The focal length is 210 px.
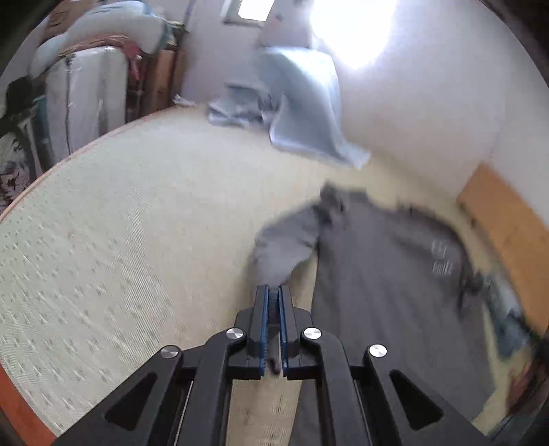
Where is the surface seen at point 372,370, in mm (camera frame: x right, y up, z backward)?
(33, -43, -53)

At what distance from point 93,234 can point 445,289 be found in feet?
2.409

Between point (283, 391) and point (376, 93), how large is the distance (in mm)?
1423

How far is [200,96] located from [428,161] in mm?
1607

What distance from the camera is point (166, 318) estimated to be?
0.219m

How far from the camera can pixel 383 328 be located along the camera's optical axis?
0.895ft

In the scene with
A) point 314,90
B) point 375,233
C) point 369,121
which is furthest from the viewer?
point 369,121

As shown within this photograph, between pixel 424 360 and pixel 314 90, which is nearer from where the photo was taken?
pixel 424 360

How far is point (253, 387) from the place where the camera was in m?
0.191

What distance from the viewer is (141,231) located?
0.965ft

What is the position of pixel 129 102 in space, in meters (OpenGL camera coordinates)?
(-0.836, 0.798, -0.844)

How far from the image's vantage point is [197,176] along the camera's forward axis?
437mm

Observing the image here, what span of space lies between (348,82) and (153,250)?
1.305 meters

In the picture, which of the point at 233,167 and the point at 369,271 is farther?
the point at 233,167

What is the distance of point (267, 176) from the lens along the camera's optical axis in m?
0.512

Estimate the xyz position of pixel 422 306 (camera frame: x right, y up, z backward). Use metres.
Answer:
(0.297, -0.135, -0.323)

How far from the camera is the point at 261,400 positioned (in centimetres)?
18.1

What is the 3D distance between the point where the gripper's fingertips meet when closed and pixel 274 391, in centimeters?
15.1

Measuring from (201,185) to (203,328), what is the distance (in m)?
0.299

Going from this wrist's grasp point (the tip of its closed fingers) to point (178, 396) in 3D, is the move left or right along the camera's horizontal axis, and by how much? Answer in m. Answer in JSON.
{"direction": "left", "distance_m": 0.030}

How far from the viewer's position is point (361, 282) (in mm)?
326

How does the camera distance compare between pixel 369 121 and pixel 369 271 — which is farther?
pixel 369 121

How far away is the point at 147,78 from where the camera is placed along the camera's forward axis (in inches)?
31.12

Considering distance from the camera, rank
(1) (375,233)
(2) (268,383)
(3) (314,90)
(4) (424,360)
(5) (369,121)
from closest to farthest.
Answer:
(2) (268,383) → (4) (424,360) → (1) (375,233) → (3) (314,90) → (5) (369,121)

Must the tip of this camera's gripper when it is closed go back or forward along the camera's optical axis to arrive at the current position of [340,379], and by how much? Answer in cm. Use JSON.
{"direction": "back", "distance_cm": 8.1}

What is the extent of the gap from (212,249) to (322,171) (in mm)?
475

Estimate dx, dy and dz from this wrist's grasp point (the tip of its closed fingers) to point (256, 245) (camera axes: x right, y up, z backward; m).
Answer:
(-0.022, 0.023, -0.190)
